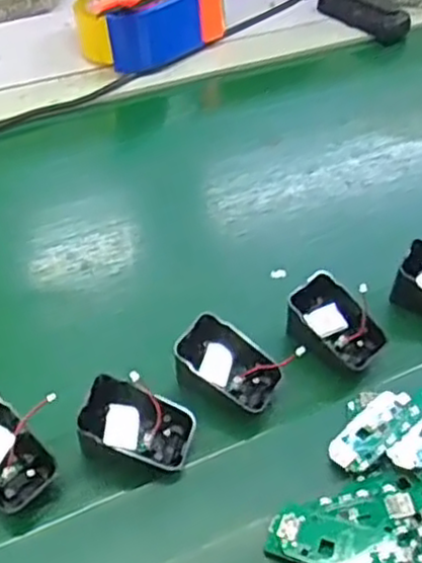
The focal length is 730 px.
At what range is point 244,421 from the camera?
1.631 ft

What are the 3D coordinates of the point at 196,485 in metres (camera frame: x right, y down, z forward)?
(-0.009, 0.127, 0.459)

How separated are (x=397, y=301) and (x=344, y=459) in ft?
0.49

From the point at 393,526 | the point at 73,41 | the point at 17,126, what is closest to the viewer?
the point at 393,526

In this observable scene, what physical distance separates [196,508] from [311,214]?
28.1 centimetres

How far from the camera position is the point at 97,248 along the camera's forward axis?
0.59 m

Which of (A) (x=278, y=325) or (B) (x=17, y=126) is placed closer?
(A) (x=278, y=325)

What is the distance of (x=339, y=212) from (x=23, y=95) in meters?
0.34

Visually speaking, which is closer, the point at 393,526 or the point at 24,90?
the point at 393,526

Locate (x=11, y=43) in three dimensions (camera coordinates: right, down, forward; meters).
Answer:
(-0.219, -0.262, 0.804)

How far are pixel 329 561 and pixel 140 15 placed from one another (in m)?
0.57

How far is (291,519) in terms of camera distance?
41.4 cm

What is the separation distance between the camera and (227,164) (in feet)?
2.29

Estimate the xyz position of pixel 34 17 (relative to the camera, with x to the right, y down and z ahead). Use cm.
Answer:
(-20.6, -30.8, 85.4)

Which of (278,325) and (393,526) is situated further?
(278,325)

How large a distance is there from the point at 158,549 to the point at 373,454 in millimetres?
142

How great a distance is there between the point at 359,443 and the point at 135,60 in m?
0.49

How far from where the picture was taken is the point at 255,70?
2.742 ft

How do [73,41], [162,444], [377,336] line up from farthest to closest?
[73,41], [377,336], [162,444]

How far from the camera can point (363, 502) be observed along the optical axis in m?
0.43

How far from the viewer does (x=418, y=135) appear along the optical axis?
72.3 cm

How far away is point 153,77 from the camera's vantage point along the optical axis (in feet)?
2.54

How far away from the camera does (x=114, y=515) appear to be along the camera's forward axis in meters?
0.44
